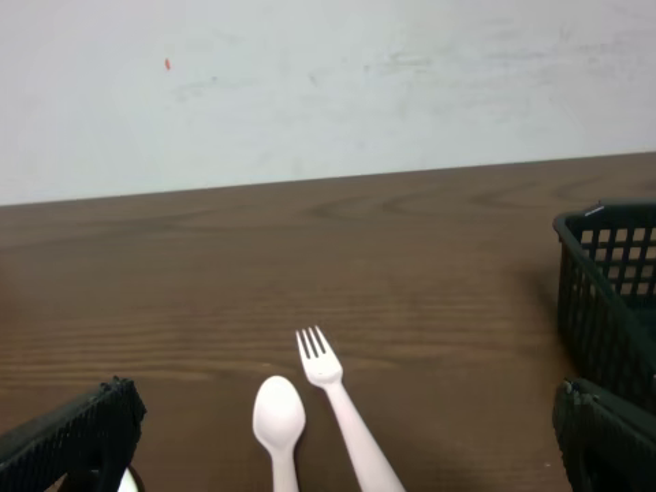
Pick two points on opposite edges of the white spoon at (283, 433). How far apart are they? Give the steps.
Real span ≈ 2.9 cm
Endpoints: (254, 433), (301, 433)
Apparent span = 301 - 254 = 47 px
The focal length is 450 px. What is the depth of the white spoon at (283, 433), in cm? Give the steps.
Distance = focal length × real span / apparent span = 450 × 2.9 / 47 = 27.8 cm
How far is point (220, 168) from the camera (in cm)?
60.6
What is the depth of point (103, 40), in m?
0.518
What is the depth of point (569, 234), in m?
0.285
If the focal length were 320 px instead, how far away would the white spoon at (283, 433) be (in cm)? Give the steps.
Distance = focal length × real span / apparent span = 320 × 2.9 / 47 = 19.7 cm
